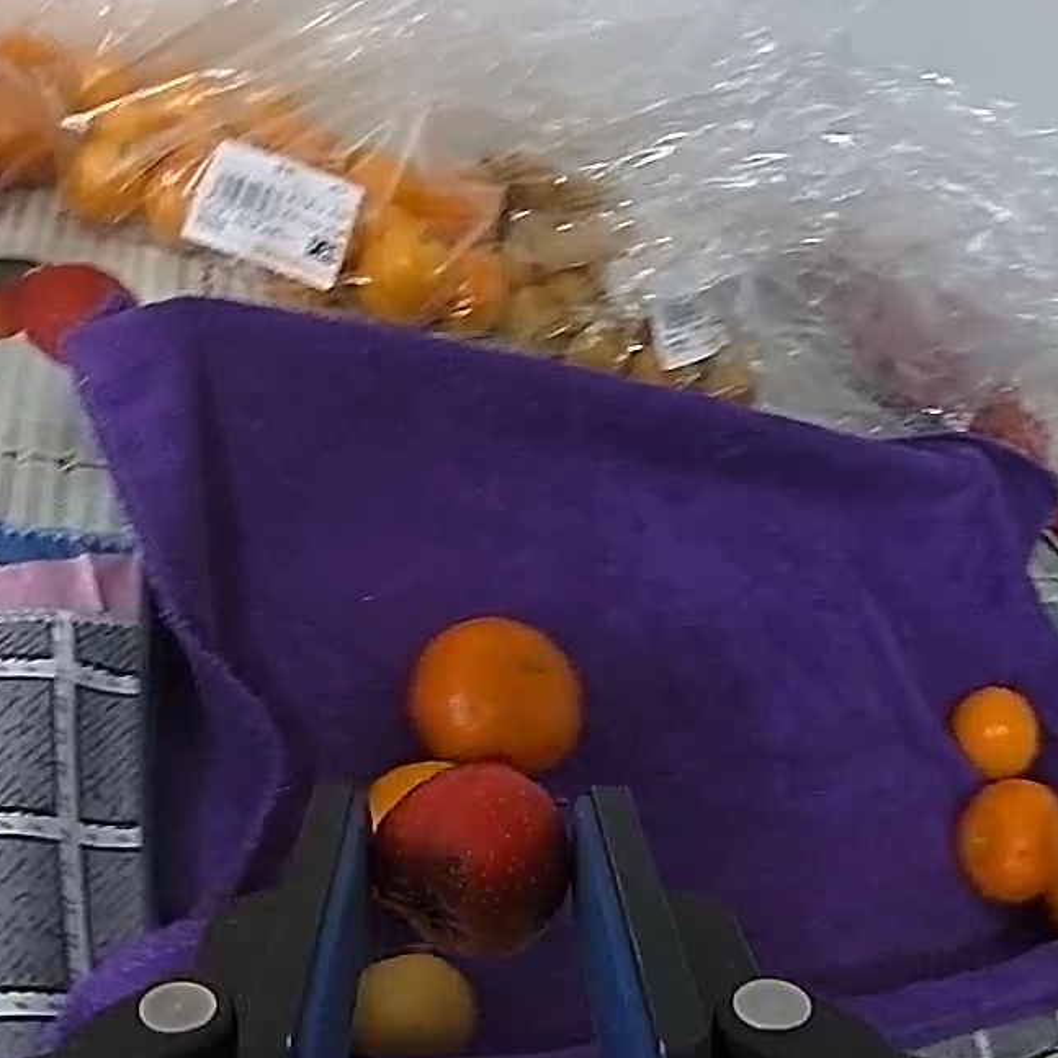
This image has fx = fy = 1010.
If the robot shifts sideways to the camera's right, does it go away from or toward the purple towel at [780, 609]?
toward
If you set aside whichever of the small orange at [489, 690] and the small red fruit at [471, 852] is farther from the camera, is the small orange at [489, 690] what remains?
no
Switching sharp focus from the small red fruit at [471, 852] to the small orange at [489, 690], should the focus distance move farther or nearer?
farther
